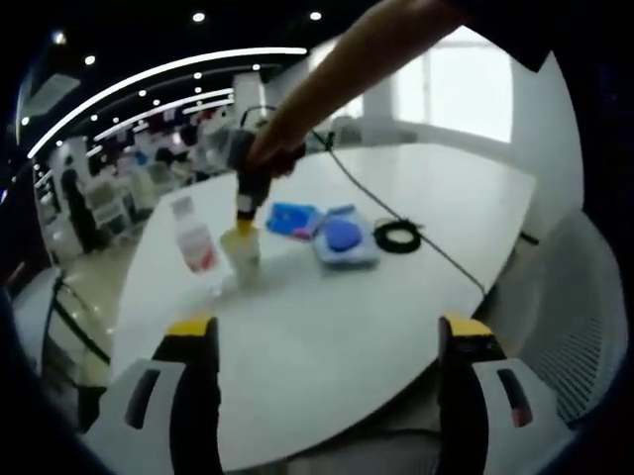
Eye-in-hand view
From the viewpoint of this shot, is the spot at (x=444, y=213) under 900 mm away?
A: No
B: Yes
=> B: Yes
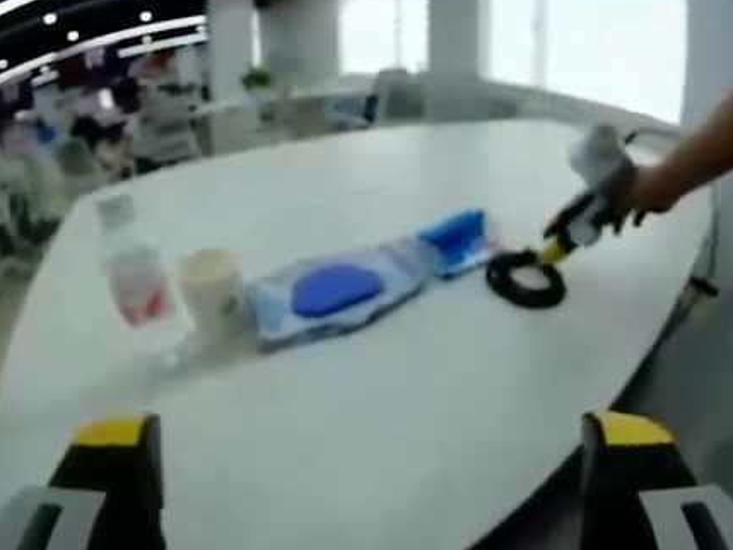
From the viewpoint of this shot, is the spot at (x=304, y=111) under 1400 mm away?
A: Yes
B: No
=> B: No
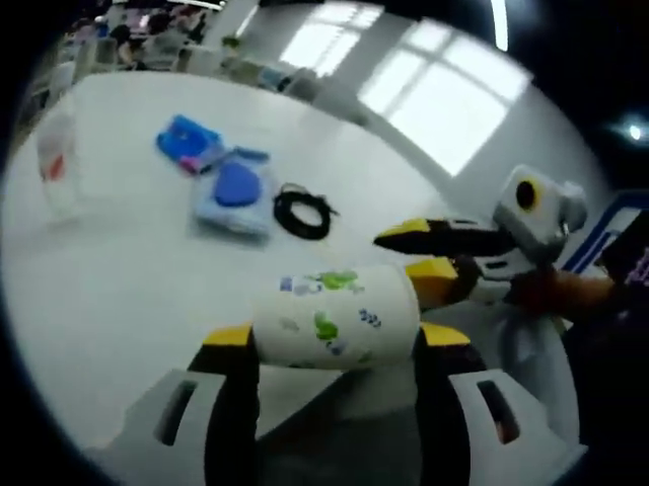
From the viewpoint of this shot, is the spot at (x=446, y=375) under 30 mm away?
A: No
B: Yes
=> A: No
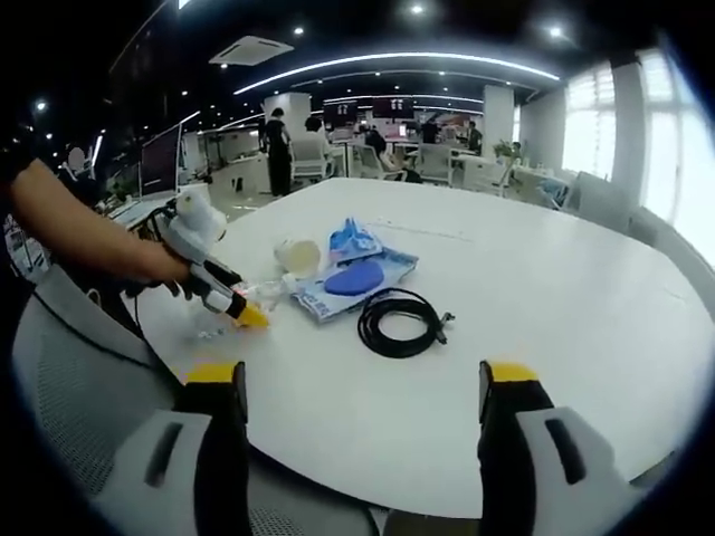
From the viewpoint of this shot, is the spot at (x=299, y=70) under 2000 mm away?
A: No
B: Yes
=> A: No
